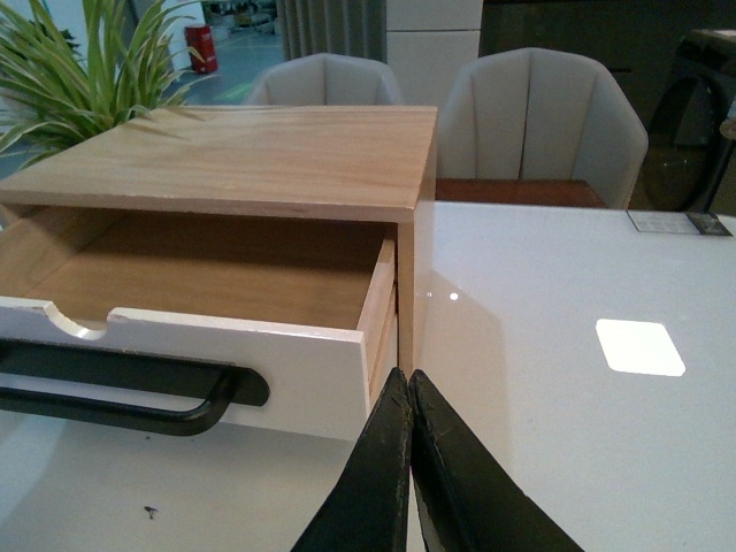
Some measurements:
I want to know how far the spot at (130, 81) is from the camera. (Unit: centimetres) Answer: 59.6 centimetres
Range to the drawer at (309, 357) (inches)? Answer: 8.9 inches
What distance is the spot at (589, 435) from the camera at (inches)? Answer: 16.2 inches
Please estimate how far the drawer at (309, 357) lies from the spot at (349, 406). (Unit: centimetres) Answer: 3.7 centimetres
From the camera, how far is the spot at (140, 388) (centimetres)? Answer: 25.8 centimetres
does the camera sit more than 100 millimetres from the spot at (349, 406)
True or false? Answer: true
